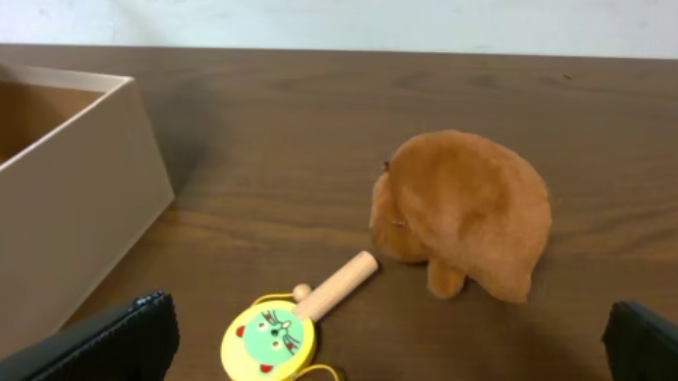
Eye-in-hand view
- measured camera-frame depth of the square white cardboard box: 246 millimetres.
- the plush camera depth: 245 millimetres.
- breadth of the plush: 105 millimetres.
